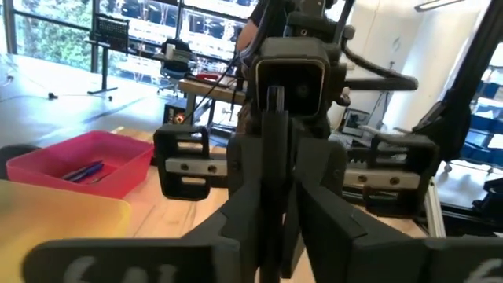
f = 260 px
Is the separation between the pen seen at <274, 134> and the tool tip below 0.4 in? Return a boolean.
false
